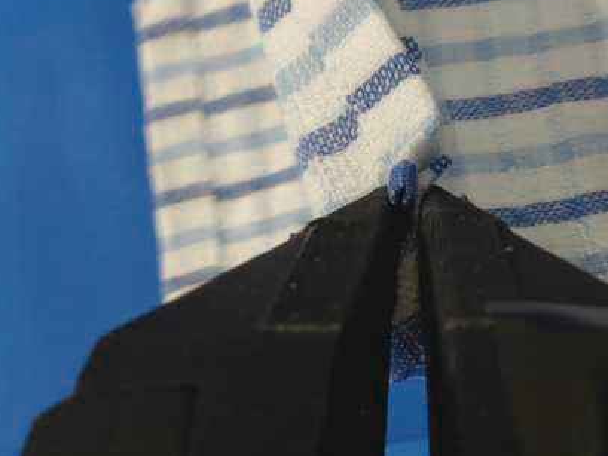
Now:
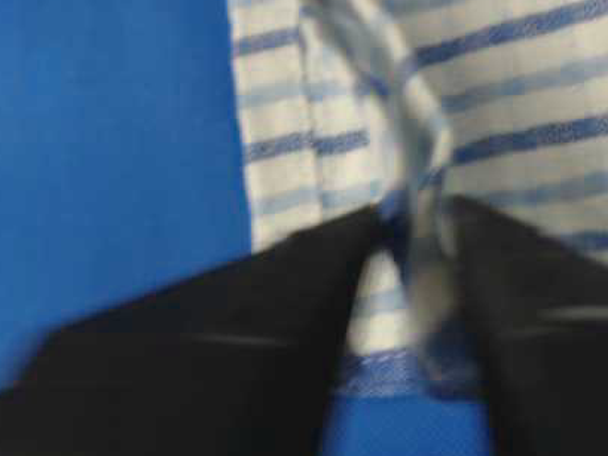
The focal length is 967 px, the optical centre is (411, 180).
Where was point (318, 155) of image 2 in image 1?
[216, 200]
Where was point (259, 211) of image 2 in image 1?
[167, 247]
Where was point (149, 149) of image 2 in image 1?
[84, 199]
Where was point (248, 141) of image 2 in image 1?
[159, 190]
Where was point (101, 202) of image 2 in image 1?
[45, 243]
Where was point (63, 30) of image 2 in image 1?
[15, 103]
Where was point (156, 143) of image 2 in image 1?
[90, 194]
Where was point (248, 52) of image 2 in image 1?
[160, 118]
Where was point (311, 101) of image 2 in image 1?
[210, 155]
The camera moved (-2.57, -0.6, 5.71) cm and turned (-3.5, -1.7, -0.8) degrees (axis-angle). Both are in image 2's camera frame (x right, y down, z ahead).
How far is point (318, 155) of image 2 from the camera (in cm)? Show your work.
Match in image 1: (216, 200)
Lens distortion: small
With the camera's turn undone = (216, 200) rotated by (3.5, 1.7, 0.8) degrees = (246, 138)
Disparity in x = 246 − 318 = -72 px
Pixels from centre = 246 − 411 = -165 px
Depth = (focal length × move right − pixels from centre × move ahead) / disparity = (967 × (-2.57) − (-165) × 5.71) / (-72) = (-2485.19 − (-942.15)) / (-72) = -1543.04 / (-72) = 21.4 cm
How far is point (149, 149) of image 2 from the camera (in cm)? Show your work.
Match in image 1: (84, 199)
Lens distortion: small
With the camera's turn undone = (84, 199) rotated by (3.5, 1.7, 0.8) degrees = (116, 136)
Disparity in x = 116 − 149 = -33 px
Pixels from centre = 116 − 411 = -295 px
Depth = (focal length × move right − pixels from centre × move ahead) / disparity = (967 × (-2.57) − (-295) × 5.71) / (-33) = (-2485.19 − (-1684.45)) / (-33) = -800.74 / (-33) = 24.3 cm
